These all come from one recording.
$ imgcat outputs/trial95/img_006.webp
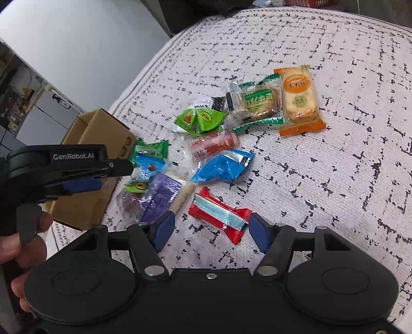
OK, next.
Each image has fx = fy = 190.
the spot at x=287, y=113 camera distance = 6.7 inches.
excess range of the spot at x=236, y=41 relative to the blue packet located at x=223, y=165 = 5.1 inches.
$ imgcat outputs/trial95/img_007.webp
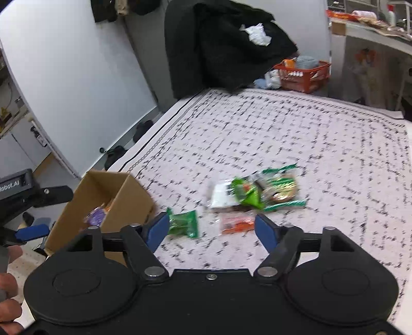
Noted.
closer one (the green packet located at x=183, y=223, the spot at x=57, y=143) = The green packet located at x=183, y=223.
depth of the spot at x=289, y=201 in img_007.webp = 10.6 inches.
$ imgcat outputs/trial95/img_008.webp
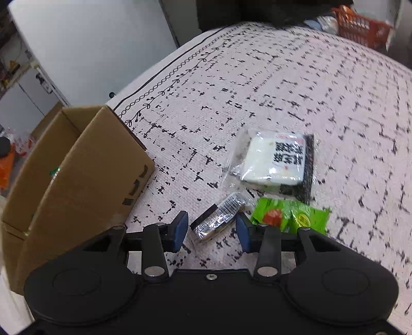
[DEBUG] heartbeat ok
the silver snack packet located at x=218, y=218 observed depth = 5.7 inches.
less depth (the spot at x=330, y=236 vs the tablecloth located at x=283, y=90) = The spot at x=330, y=236.
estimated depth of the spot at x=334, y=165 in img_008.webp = 5.9 inches.
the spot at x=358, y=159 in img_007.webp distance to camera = 10.9 inches.
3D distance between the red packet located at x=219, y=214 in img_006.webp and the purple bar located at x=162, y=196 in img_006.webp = 2.9 inches.
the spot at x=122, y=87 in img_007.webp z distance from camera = 49.1 inches.
